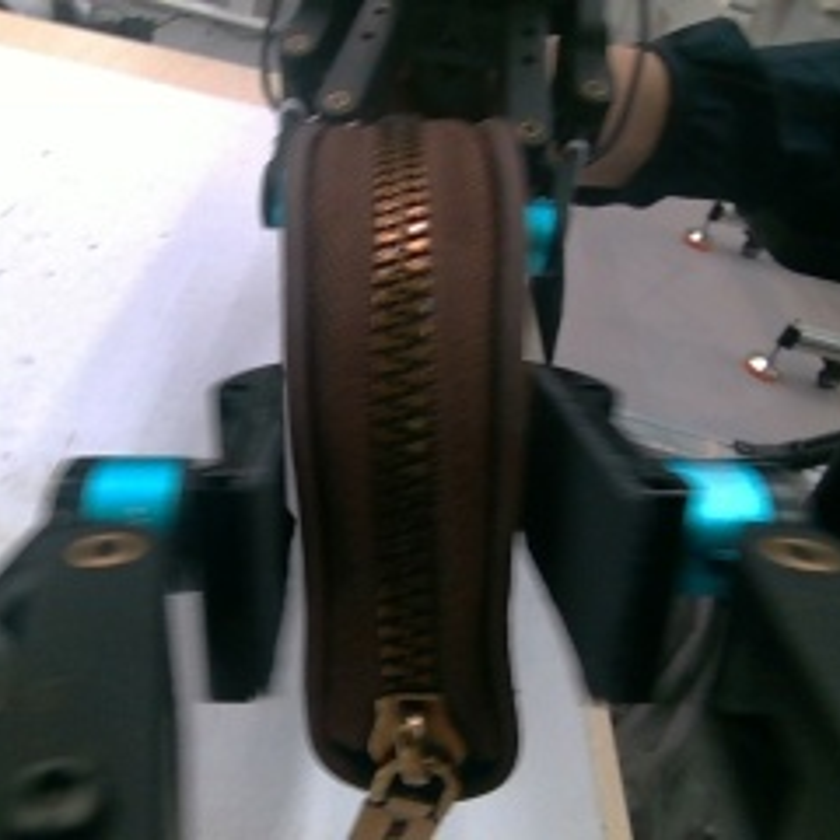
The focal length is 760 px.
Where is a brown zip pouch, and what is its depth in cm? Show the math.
Pixel: (404, 257)
Edge pixels: (295, 477), (519, 477)
Size in pixels = 519 - 295 = 224 px
Real size ~ 2.7 cm
Distance from the camera = focal length * real size / size in pixels = 760 * 2.7 / 224 = 9.2 cm
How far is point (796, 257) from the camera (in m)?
0.35
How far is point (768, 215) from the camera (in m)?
0.33
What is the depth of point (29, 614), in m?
0.06
